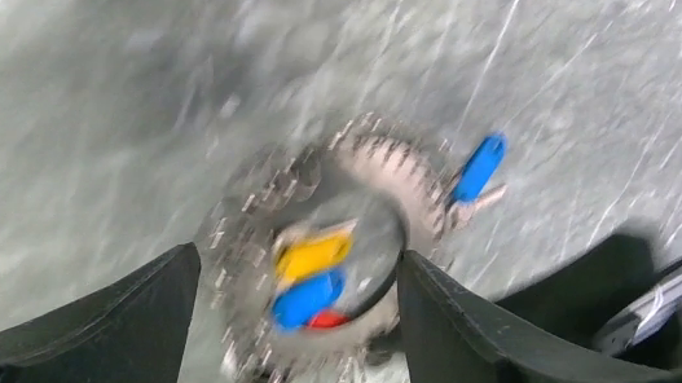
Input: How far would the fingers have to move in a straight line to touch the yellow-headed key? Roughly is fine.
Output: ~12 centimeters
